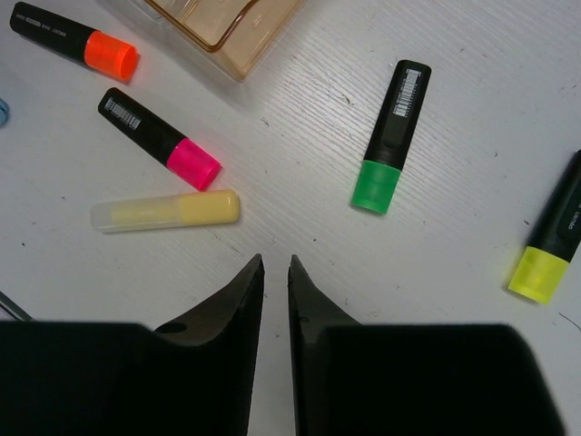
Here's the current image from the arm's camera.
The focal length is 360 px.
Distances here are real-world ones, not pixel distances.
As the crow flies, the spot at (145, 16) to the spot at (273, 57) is 11 centimetres.
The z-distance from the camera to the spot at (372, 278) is 26 centimetres.
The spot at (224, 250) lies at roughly 27 centimetres from the camera.
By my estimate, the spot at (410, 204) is 25 centimetres from the camera.
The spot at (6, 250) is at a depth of 30 centimetres.
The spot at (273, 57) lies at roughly 26 centimetres from the camera.
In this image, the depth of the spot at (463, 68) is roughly 24 centimetres.
